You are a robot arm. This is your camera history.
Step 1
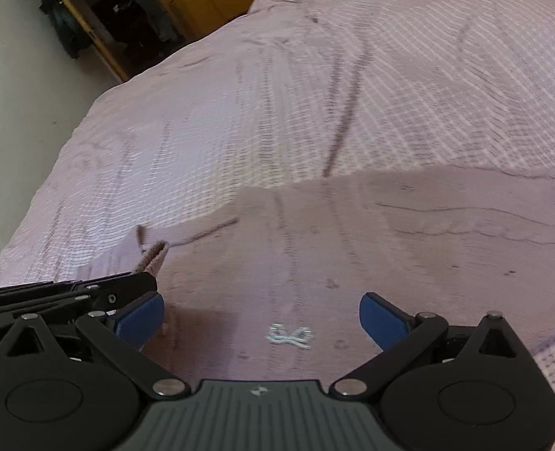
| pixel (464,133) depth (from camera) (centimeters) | 25.1 |
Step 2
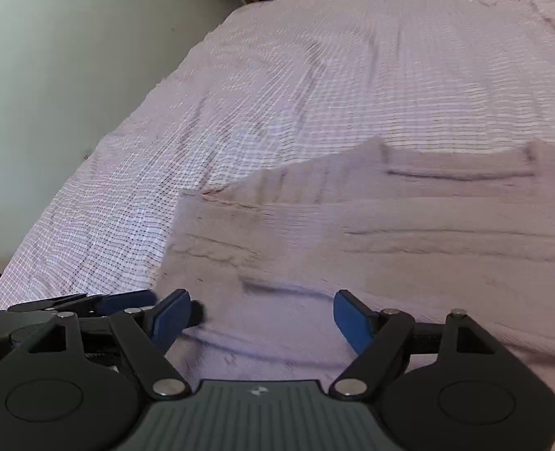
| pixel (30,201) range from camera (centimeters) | 128.3 |
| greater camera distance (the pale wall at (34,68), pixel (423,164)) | pale wall at (34,68) |
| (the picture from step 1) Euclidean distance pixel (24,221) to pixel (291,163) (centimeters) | 95.9 |
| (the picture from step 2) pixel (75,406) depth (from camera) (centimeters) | 4.4 |
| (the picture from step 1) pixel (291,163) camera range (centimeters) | 33.4 |
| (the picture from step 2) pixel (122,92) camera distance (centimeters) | 176.3 |
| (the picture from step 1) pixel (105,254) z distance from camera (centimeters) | 38.5 |
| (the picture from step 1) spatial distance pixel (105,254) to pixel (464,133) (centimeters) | 46.8 |
